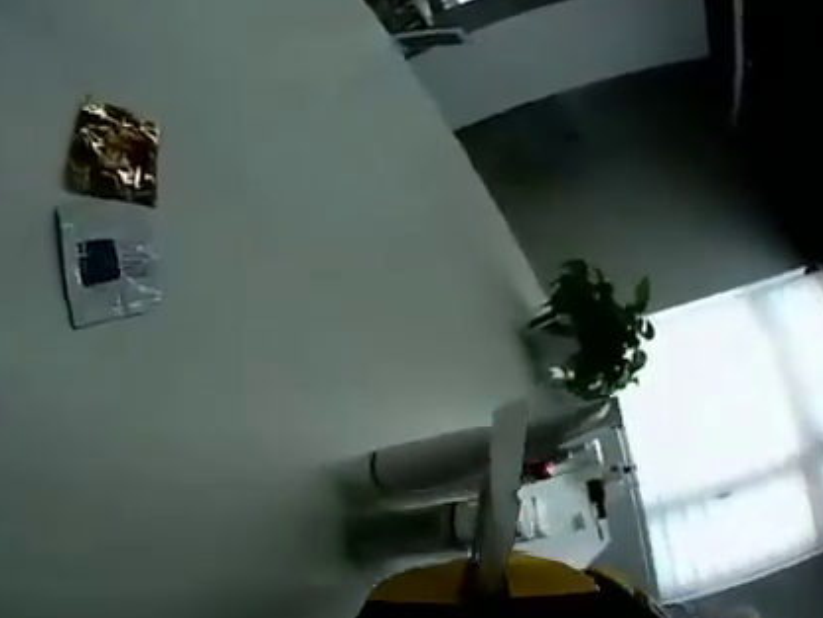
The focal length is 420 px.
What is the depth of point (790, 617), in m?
1.577
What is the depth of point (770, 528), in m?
1.865
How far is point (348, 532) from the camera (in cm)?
25.7
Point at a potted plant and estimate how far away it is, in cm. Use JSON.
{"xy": [589, 338], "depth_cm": 103.7}
